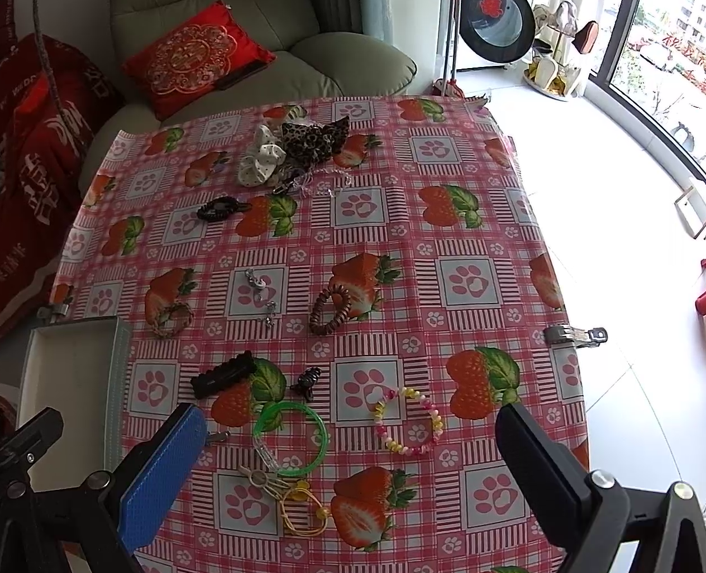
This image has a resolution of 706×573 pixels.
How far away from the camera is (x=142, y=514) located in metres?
0.060

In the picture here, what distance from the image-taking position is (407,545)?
10.34 inches

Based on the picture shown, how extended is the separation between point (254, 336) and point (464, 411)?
24.6 cm

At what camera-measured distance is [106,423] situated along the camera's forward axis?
0.295m

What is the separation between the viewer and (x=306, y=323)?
0.385 meters

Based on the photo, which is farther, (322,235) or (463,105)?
(463,105)

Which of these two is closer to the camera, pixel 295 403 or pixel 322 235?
pixel 295 403

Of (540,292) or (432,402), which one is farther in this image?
(540,292)

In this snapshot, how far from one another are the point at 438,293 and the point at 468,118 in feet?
1.267

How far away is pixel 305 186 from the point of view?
1.583 feet

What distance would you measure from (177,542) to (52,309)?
0.426 metres

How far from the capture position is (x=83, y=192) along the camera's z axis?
27.15 inches

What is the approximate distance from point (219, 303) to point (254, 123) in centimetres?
38.1

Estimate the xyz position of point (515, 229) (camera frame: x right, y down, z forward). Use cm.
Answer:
(22.4, -8.2, 43.6)

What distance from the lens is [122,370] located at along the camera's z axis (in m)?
0.351

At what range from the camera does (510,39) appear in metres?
1.261

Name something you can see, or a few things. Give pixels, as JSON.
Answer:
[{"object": "pastel beaded bracelet", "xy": [409, 422]}, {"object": "translucent green plastic bangle", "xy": [294, 439]}]

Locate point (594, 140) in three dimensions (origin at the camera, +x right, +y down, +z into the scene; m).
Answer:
(1.345, -0.843, 1.455)
